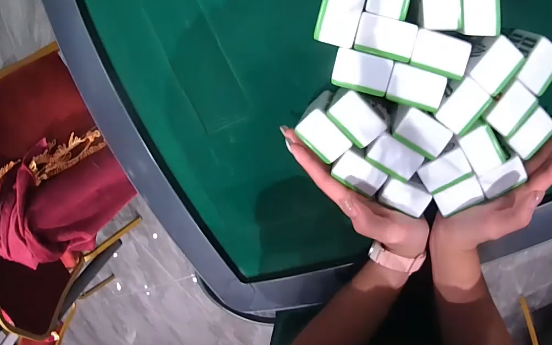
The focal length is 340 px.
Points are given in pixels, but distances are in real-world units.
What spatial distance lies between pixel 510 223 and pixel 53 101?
31.52 inches

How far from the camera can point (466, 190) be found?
0.838 ft

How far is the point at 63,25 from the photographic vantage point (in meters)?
0.337

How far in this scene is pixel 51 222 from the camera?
568 mm

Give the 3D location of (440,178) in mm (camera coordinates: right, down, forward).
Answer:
(134, 6, 256)

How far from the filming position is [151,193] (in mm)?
423

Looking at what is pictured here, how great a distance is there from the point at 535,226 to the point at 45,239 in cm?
81.6

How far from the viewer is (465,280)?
0.879 feet

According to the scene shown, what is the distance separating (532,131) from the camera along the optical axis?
0.212 meters

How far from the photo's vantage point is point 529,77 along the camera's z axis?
19.4 centimetres

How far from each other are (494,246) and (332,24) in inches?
13.12

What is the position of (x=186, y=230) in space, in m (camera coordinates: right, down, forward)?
(-0.119, 0.076, 0.433)

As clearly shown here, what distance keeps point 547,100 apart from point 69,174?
32.16 inches

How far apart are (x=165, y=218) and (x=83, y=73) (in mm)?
218

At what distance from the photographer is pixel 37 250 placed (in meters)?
0.525

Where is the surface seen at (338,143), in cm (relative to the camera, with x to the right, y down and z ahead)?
(4.9, -2.3, 26.5)

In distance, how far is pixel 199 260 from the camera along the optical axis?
0.461 m

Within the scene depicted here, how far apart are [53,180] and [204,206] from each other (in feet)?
1.415
